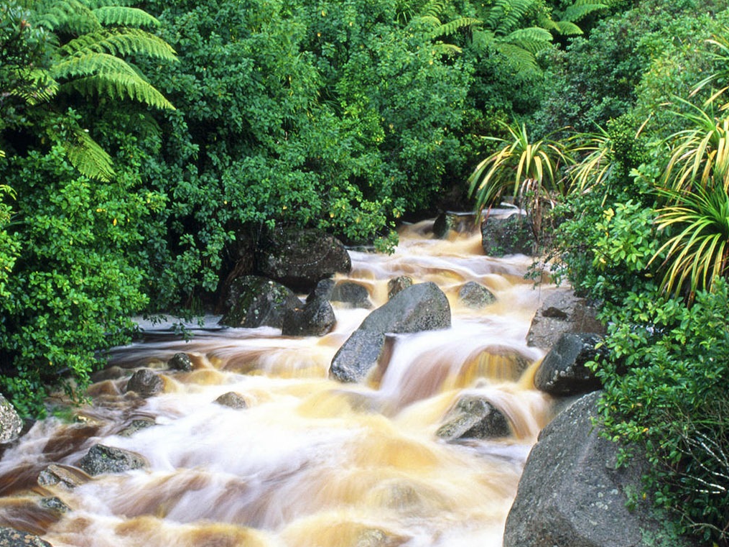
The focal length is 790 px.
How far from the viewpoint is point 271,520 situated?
5694 millimetres

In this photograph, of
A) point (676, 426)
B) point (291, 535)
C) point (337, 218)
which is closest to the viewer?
point (676, 426)

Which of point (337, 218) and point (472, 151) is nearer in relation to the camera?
point (337, 218)

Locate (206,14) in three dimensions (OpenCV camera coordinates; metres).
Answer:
(-1.85, -3.01, 9.35)

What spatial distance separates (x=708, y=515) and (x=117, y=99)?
6.75 metres

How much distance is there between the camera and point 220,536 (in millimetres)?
5467

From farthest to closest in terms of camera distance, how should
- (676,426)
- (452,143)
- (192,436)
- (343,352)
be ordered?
(452,143) → (343,352) → (192,436) → (676,426)

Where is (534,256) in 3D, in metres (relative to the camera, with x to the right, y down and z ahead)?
(2.23, -0.21, 10.63)

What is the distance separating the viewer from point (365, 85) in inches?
470

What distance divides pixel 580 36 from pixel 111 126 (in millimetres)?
8826

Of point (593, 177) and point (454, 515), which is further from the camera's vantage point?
point (593, 177)

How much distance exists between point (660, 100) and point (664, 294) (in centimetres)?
228

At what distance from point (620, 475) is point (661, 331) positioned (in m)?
0.97

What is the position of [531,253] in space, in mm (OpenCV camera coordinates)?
(2495, -292, 12165)

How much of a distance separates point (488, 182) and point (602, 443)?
8108 millimetres

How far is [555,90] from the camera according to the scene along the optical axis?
12952 mm

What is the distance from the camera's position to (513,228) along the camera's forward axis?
12.4 metres

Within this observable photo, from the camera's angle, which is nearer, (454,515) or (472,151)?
(454,515)

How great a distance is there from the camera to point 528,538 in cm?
499

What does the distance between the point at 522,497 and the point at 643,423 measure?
106cm

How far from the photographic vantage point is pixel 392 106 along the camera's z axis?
12.1 meters

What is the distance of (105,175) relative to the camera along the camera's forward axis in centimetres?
743

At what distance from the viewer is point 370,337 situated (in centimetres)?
867
